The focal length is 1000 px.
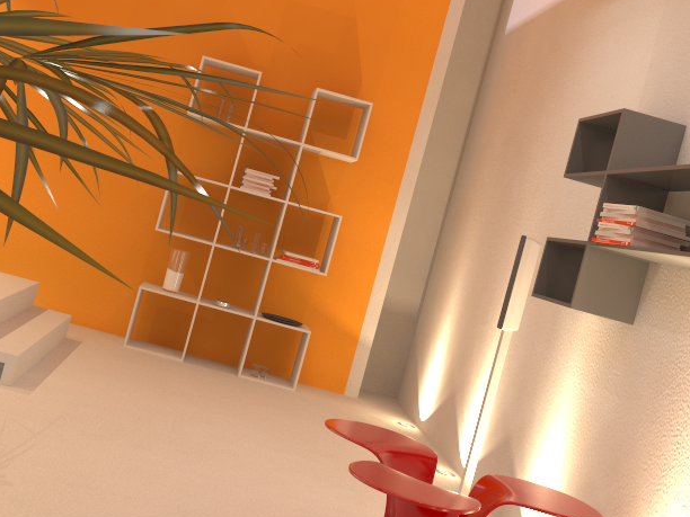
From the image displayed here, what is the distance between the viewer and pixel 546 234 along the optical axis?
203 inches

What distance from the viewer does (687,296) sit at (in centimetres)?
354

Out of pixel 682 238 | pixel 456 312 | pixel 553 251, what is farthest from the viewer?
pixel 456 312

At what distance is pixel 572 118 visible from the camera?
5231 millimetres

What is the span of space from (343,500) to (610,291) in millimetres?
1441

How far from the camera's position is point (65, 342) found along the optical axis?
6.13 m

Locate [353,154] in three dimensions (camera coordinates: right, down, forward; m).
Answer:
(0.06, -0.72, 6.88)

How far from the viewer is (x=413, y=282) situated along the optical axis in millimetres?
7692

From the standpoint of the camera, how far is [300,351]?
688 cm

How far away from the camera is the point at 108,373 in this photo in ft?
18.3

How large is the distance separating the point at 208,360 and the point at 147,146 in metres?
1.56

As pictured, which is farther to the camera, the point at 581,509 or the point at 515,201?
the point at 515,201

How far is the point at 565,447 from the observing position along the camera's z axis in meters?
4.24

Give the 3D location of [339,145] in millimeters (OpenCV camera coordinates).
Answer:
(-36, -800, 7064)

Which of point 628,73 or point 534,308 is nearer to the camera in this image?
point 628,73

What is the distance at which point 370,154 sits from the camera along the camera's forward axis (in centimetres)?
710

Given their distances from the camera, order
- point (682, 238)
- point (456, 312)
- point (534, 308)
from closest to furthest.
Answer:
point (682, 238) → point (534, 308) → point (456, 312)

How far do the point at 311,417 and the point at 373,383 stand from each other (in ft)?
5.74

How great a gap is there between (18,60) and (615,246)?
97.9 inches

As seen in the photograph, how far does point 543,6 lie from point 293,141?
71.6 inches

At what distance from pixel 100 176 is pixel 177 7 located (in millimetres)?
1301

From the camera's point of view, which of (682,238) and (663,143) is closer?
(682,238)

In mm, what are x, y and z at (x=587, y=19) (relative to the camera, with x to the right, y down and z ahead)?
(1303, -1285, 5397)
